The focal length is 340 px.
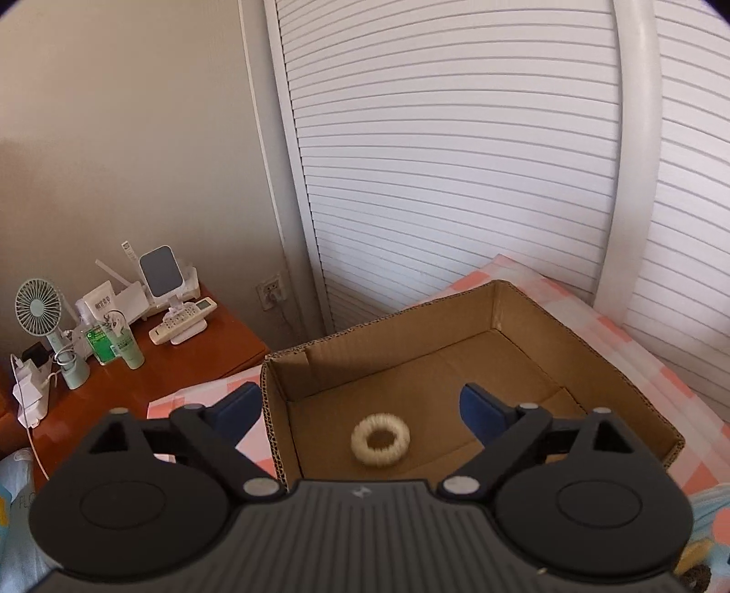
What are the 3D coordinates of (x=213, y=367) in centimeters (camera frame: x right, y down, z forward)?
(-22.1, 9.2, 47.3)

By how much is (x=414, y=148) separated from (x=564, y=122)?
269 millimetres

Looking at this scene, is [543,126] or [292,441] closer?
[292,441]

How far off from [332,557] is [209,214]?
844 millimetres

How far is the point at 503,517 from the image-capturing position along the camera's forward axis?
0.155 feet

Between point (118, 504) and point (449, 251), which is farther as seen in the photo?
point (449, 251)

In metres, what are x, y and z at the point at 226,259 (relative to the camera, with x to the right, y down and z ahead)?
(-0.348, -0.122, 0.833)

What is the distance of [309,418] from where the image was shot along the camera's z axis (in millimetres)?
296

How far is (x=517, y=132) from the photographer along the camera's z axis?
39.3 centimetres

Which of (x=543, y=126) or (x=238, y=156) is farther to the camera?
(x=238, y=156)

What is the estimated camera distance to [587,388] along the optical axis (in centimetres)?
23.9

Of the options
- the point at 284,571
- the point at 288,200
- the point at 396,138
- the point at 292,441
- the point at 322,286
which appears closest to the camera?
the point at 284,571

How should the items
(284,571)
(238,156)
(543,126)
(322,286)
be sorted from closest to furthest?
(284,571) → (543,126) → (238,156) → (322,286)

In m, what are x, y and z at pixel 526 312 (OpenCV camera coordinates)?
(0.163, 0.006, 0.308)

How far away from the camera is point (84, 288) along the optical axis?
577 millimetres

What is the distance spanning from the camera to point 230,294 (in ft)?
2.889

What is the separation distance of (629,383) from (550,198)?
0.308 m

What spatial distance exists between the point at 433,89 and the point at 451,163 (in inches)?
5.05

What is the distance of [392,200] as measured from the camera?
2.119 ft

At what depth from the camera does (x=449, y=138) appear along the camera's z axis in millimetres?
479

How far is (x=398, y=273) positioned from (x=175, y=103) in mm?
649

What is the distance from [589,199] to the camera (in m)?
0.362

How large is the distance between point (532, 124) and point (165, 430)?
0.494 m
